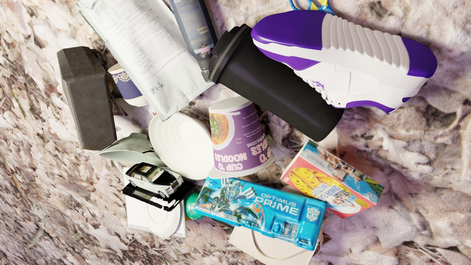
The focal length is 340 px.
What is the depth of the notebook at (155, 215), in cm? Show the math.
Opposite edges: (126, 215), (185, 220)
Physical size across the view ≈ 15.6 cm
Apparent size = √((185 - 126)² + (220 - 215)²) = 59 px
Distance from the camera = focal length × physical size / apparent size = 340 × 15.6 / 59 = 89.9 cm
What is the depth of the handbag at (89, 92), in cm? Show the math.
Opposite edges: (78, 46), (97, 150)
Physical size across the view ≈ 23.9 cm
Apparent size = √((97 - 78)² + (150 - 46)²) = 106 px
Distance from the camera = focal length × physical size / apparent size = 340 × 23.9 / 106 = 76.7 cm
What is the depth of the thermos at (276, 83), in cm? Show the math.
Opposite edges: (216, 43), (334, 128)
Physical size across the view ≈ 23.6 cm
Apparent size = √((334 - 216)² + (128 - 43)²) = 145 px
Distance from the camera = focal length × physical size / apparent size = 340 × 23.6 / 145 = 55.3 cm
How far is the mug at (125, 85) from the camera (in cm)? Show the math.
Opposite edges: (111, 66), (142, 106)
Physical size across the view ≈ 10.6 cm
Apparent size = √((142 - 111)² + (106 - 66)²) = 51 px
Distance from the camera = focal length × physical size / apparent size = 340 × 10.6 / 51 = 70.7 cm
